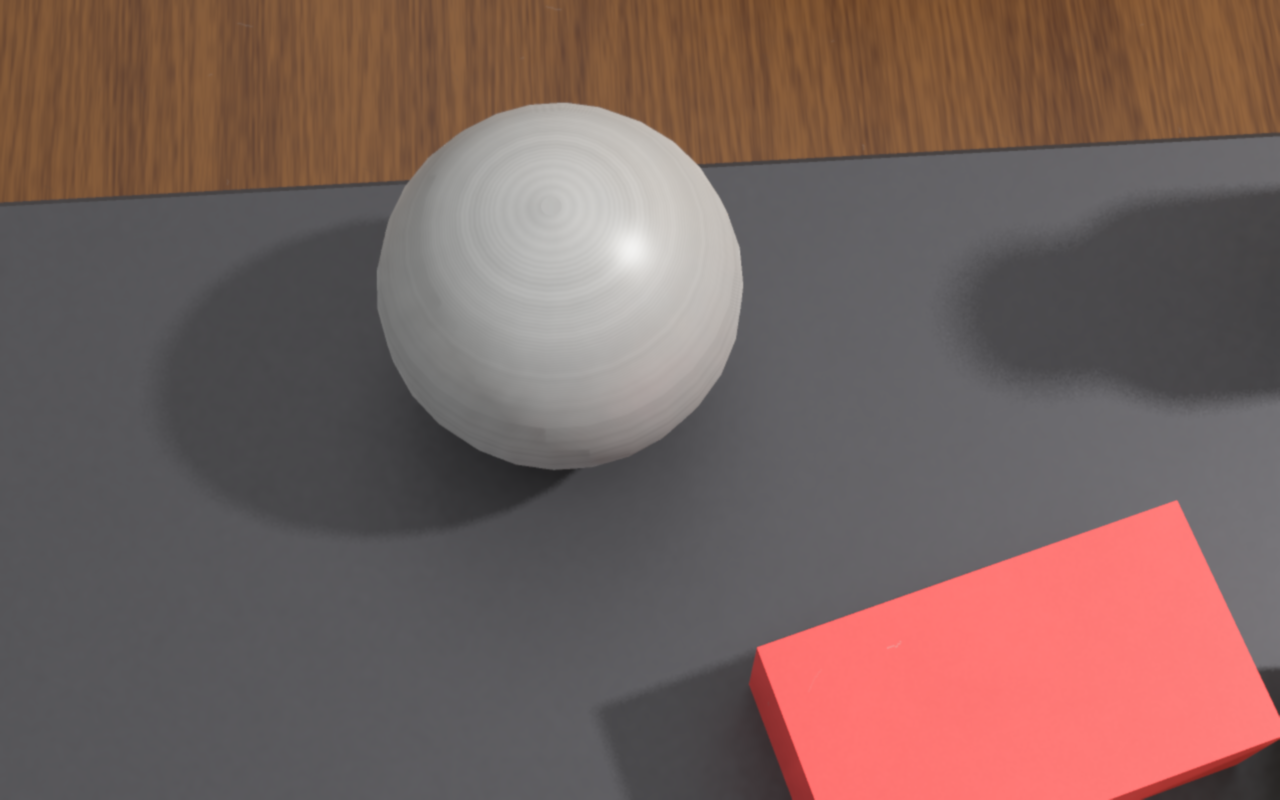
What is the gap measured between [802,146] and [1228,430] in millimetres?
988

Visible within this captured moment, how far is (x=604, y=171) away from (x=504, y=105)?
41.44 inches

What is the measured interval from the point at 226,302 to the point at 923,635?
0.156 metres

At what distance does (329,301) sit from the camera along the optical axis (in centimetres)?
38.8

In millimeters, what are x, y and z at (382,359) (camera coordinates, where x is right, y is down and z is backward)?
(-51, -8, -383)

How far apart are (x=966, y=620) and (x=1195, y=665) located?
40mm

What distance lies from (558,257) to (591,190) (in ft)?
0.044

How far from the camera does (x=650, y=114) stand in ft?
4.451

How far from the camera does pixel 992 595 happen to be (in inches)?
13.17

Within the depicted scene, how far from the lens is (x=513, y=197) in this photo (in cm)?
32.2

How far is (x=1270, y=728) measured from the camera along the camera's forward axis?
1.070ft

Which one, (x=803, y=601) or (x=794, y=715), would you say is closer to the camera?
(x=794, y=715)

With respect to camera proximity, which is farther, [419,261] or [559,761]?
[559,761]

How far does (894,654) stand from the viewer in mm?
331

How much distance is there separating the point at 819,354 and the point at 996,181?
0.176ft

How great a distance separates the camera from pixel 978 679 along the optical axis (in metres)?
0.329

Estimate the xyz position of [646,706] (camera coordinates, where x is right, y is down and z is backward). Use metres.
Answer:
(0.001, 0.057, -0.358)

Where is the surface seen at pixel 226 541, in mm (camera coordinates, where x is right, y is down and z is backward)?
(-80, 27, -370)

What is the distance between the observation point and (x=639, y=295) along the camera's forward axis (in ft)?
1.056

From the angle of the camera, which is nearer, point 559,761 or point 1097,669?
point 1097,669

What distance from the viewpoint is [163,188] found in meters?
1.339
